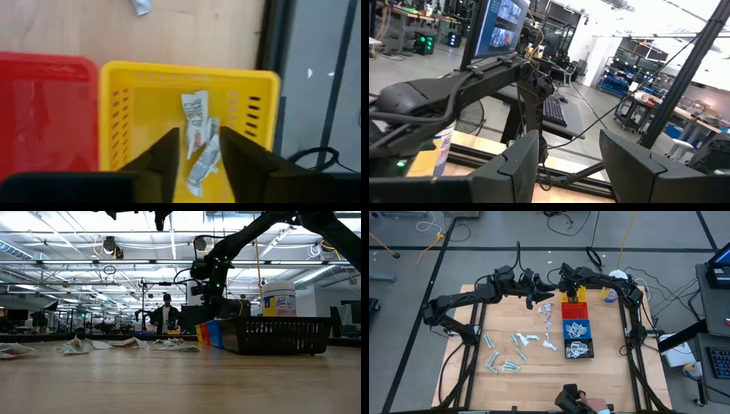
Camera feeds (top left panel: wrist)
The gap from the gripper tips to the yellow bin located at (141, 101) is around 7.0 centimeters.
